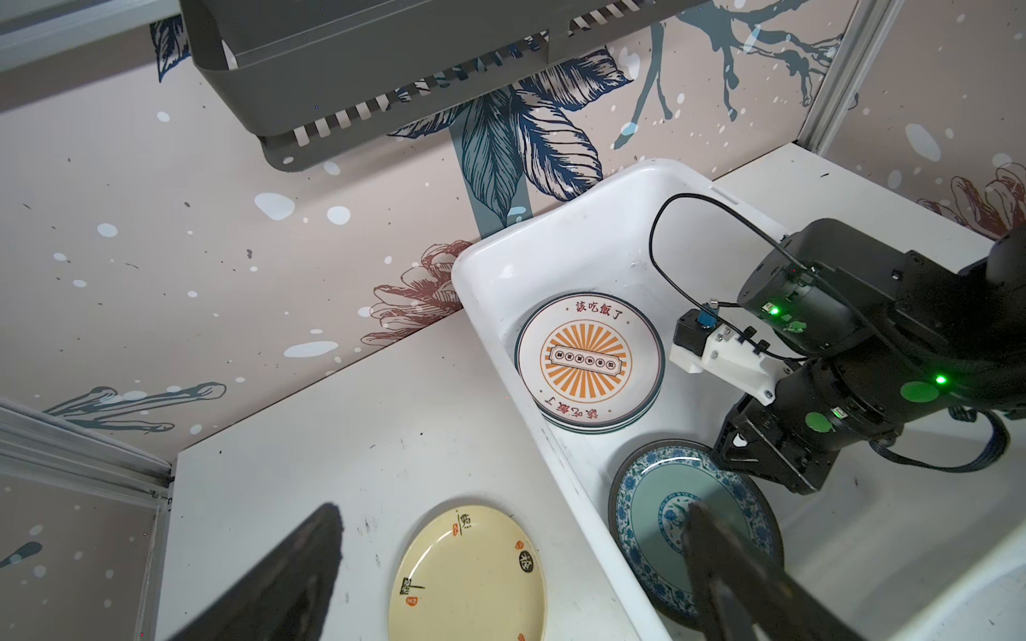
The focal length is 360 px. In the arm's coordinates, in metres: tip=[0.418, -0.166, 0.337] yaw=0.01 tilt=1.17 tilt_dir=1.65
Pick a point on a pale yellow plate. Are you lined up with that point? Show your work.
Pale yellow plate: pixel (466, 577)
Spot straight below the gripper: (564, 602)
Offset right in the image ≈ -0.096 m
Offset up in the image ≈ 0.020 m
Image right, in the arm's axes = (cos(yaw), sin(yaw)) = (cos(0.01), sin(0.01)) = (1.000, 0.010)
Image up, in the arm's axes = (-sin(yaw), cos(yaw)) = (-0.010, 1.000)
Move = offset right · image right + offset up · image up = -0.096 · (1.000, 0.010) + 0.020 · (-0.010, 1.000) = (-0.096, 0.019) m
Goal = tip + move = (0.418, -0.166) + (-0.096, 0.019) = (0.322, -0.147) m
Distance to move = √((-0.096)² + 0.019²) = 0.098 m
Lined up (within 0.02 m)? 0.098 ≥ 0.02, so no
